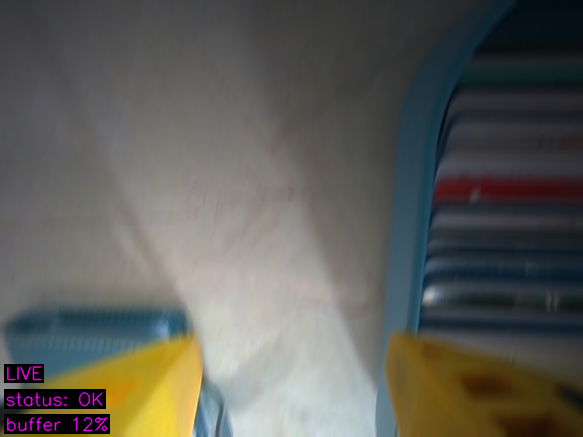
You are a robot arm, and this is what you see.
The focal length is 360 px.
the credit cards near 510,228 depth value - 9 cm.
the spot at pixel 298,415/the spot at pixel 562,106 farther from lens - The spot at pixel 298,415.
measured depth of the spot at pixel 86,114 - 12 cm.
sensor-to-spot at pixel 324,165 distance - 12 cm.
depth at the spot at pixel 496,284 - 10 cm.
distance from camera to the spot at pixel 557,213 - 9 cm.
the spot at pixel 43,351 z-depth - 14 cm.
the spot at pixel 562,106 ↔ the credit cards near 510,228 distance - 3 cm.
